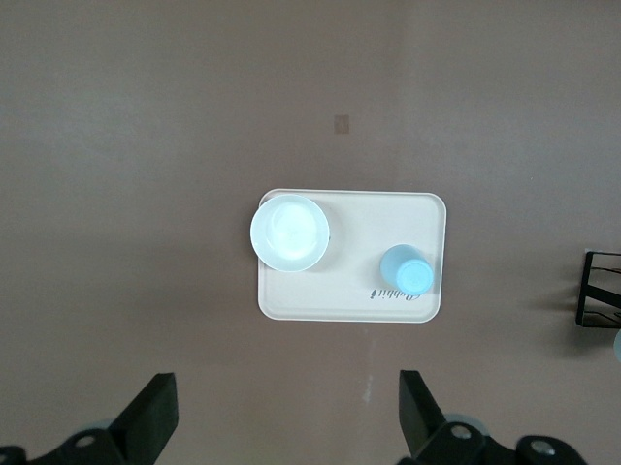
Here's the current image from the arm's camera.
sideways offset the white bowl located at x=289, y=230 vs gripper
Roughly is fine.
=> left by 3 cm
In image terms, is the matte light blue tumbler located at x=404, y=268 left of the end effector? Write 1 for yes and 0 for no.
=> 0
Along the line the hand is pointing, how far ahead of the fingertips does the white bowl located at x=289, y=230 lie? Roughly is fine.
=> 44 cm
